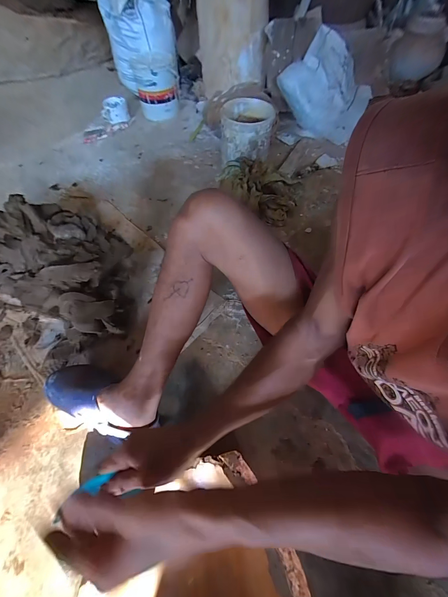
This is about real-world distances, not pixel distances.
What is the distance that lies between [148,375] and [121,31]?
1.43 meters

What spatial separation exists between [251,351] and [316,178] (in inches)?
27.74

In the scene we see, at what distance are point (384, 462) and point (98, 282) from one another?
64.7cm

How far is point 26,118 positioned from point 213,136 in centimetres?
105.7

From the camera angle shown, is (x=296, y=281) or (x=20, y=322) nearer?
(x=296, y=281)

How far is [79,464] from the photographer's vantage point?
1.744 ft

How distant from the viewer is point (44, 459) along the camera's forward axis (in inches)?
21.13

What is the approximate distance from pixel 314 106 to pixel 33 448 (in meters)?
1.42

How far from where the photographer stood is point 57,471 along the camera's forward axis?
1.725 feet

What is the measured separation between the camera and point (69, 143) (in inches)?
43.19

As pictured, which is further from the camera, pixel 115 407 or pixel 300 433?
pixel 300 433

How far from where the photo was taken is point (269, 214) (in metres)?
0.83

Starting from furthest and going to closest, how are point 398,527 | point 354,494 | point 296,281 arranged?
point 296,281 > point 354,494 > point 398,527

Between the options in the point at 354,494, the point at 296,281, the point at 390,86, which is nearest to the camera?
the point at 354,494

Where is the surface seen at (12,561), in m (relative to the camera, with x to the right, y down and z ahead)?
(-0.380, 0.472, 0.459)

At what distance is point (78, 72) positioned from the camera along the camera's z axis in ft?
4.42

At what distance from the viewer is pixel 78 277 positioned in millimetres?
568

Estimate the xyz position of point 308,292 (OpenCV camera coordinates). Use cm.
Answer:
(15.3, -1.0, 46.5)

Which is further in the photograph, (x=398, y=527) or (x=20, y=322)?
(x=20, y=322)

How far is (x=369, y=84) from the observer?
3.591 ft

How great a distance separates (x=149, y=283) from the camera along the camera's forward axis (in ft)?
2.42

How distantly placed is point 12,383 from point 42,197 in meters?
0.68

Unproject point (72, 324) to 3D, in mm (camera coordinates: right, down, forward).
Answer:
(-354, 61, 596)
